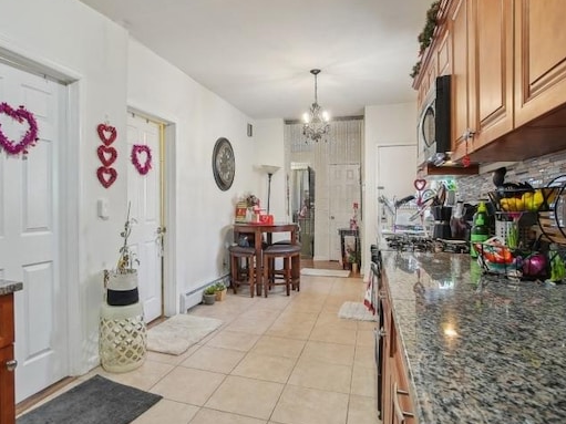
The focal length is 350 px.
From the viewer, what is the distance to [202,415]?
1.96 m

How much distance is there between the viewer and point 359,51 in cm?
324

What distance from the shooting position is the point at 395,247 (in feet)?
8.28

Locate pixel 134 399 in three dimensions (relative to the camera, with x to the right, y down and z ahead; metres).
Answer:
(-0.90, 1.12, 2.07)

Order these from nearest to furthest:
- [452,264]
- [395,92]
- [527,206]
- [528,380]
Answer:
[528,380] → [527,206] → [452,264] → [395,92]

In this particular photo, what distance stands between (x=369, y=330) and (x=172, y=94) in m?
2.98

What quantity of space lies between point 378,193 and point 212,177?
2.46 meters

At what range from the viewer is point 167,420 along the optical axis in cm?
190

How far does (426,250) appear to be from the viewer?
7.83ft

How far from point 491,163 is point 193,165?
287cm

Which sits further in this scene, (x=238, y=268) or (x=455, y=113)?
(x=238, y=268)

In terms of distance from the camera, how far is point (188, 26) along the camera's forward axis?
2.67 metres

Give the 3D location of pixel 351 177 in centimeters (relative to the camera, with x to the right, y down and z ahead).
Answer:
(128, -66, 677)

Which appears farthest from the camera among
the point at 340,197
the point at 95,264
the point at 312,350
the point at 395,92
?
the point at 340,197

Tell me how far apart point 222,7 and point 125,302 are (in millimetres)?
2181

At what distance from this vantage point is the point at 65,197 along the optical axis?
224cm

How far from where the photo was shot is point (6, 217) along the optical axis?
1904 millimetres

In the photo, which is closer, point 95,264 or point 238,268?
point 95,264

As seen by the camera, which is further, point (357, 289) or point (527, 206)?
point (357, 289)

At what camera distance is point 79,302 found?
2.28 metres

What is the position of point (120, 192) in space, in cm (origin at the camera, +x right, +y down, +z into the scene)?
(-126, -16, 262)

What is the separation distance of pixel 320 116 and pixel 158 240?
7.49ft

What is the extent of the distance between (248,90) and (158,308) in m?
2.74
